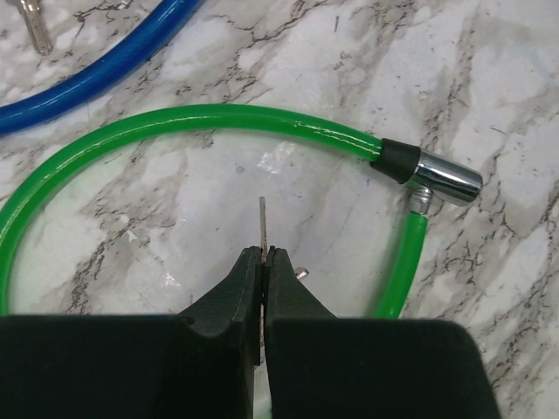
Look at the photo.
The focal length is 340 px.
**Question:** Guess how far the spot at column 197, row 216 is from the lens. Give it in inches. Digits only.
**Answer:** 7.1

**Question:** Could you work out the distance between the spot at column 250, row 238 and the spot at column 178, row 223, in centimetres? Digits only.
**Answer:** 3.8

